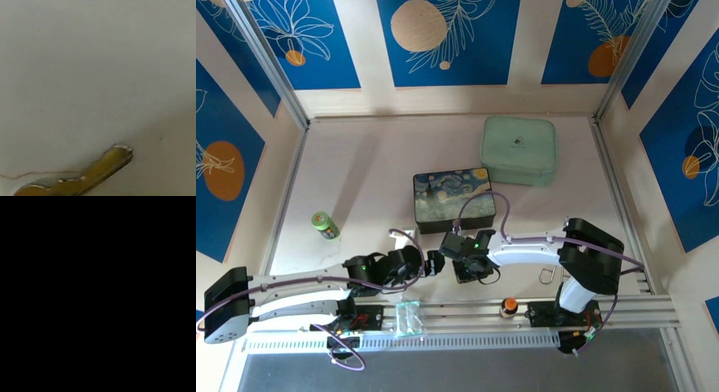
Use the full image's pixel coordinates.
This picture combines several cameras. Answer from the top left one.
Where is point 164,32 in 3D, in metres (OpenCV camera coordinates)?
(0.013, -0.013, 0.075)

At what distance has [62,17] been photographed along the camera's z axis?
0.246ft

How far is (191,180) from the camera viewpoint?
0.284 feet

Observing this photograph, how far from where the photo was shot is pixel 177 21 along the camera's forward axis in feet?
0.24

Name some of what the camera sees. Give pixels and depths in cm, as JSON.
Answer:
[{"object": "key", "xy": [69, 193], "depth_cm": 8.9}]

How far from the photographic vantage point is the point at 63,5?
0.243ft

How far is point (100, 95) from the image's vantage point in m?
0.08

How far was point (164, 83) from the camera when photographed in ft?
0.26

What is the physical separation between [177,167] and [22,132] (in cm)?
3.5

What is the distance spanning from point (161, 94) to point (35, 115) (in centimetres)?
2.7

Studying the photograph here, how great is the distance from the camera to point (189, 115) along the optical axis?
81mm

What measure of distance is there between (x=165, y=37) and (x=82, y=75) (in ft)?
0.06

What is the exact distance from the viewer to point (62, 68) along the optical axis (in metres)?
0.08

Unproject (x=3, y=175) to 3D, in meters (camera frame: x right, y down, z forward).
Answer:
(-0.023, 0.019, 0.089)

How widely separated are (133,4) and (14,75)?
2.9 cm
